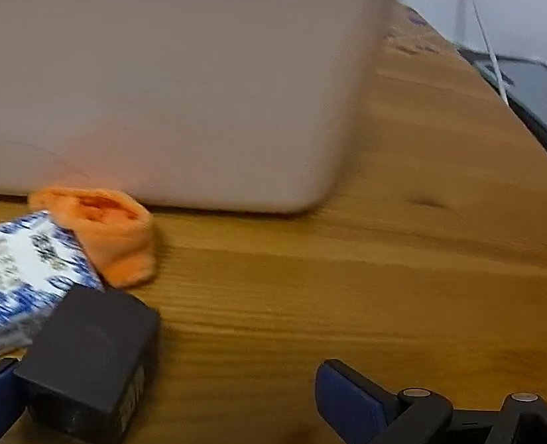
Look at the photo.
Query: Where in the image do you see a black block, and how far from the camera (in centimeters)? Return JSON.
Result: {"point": [95, 369], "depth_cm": 12}
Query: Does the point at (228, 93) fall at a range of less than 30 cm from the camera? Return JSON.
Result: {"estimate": true}
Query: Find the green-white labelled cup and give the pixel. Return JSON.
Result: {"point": null}
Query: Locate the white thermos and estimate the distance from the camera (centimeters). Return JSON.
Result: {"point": null, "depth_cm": null}
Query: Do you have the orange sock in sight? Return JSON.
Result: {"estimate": true}
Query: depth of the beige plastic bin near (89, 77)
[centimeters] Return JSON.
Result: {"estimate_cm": 17}
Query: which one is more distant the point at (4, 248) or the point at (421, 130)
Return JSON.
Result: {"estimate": "point at (421, 130)"}
